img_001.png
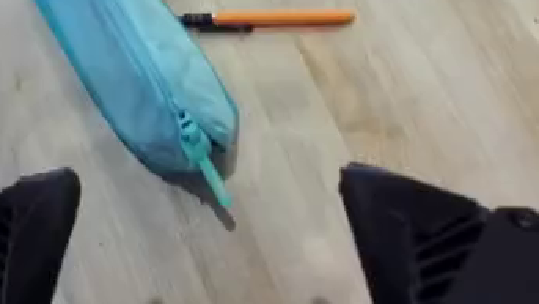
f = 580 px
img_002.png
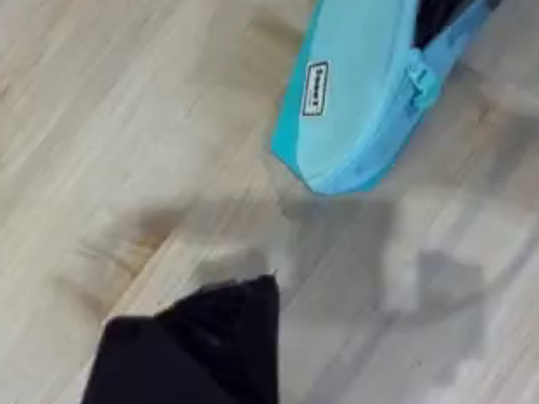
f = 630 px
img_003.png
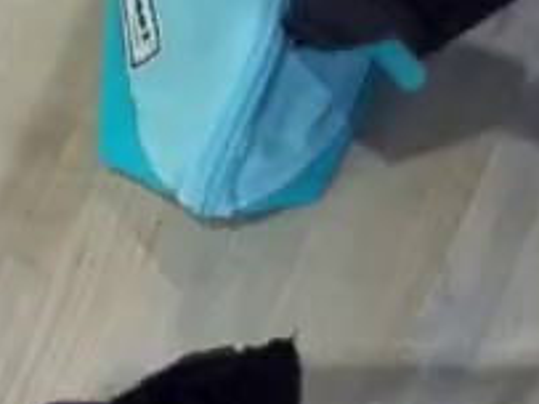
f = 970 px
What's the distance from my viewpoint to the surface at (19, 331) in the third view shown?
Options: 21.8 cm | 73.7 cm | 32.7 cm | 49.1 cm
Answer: 32.7 cm
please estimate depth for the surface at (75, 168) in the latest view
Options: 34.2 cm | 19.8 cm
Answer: 34.2 cm
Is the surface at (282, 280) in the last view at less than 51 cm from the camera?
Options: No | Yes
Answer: Yes
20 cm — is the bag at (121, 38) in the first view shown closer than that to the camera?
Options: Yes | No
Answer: No
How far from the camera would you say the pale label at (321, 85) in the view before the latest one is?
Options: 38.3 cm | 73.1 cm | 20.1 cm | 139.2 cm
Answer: 38.3 cm
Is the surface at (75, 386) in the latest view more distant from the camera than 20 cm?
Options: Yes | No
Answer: Yes
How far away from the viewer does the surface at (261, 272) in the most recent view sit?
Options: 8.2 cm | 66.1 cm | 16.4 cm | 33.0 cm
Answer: 33.0 cm
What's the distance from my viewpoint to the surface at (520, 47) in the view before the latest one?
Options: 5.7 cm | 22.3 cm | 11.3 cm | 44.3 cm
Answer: 44.3 cm
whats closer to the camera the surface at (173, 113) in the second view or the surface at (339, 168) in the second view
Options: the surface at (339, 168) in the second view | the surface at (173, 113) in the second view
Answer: the surface at (339, 168) in the second view
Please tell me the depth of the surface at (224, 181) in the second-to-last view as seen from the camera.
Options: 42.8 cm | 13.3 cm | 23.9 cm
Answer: 42.8 cm
